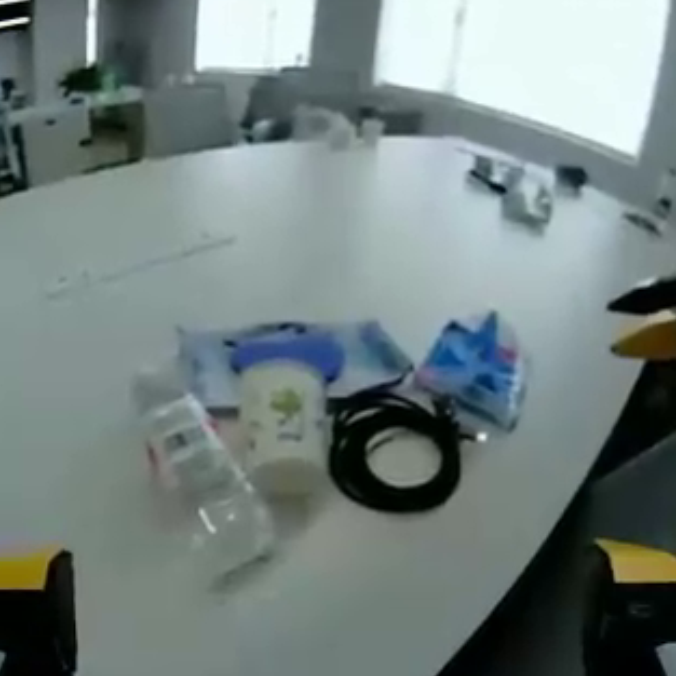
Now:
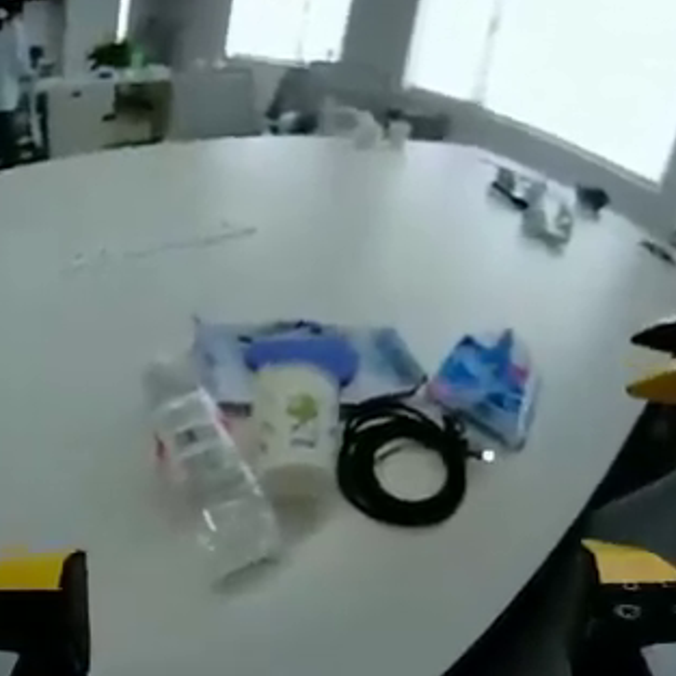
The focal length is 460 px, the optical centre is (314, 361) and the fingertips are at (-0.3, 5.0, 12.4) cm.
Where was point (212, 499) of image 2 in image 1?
[205, 499]
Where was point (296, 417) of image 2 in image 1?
[282, 412]
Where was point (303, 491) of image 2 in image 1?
[296, 486]
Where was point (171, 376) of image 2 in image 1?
[158, 385]
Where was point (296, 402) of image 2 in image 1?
[280, 397]
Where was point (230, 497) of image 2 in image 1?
[223, 497]
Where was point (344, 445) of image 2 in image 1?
[335, 439]
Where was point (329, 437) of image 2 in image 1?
[316, 429]
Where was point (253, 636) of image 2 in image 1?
[253, 632]
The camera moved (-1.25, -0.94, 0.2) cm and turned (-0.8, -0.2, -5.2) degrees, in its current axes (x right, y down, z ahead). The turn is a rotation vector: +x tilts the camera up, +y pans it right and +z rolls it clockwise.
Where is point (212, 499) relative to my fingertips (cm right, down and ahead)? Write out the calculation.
In image 1: (205, 499)
Lens distortion: too large to triangulate
Depth by eye ≈ 27.3 cm
Right of the camera ≈ -6.3 cm
Down from the camera ≈ 8.6 cm
Offset = (right, down, depth) - fingertips = (-6.3, 8.6, 27.3) - (-0.3, 5.0, 12.4) = (-6.0, 3.6, 14.9) cm
Between the fingers? no
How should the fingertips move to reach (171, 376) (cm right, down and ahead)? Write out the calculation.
In image 1: (158, 385)
Lens distortion: too large to triangulate
Depth by eye ≈ 34.9 cm
Right of the camera ≈ -11.2 cm
Down from the camera ≈ 1.2 cm
Offset = (right, down, depth) - fingertips = (-11.2, 1.2, 34.9) - (-0.3, 5.0, 12.4) = (-10.9, -3.8, 22.5) cm
Between the fingers? no
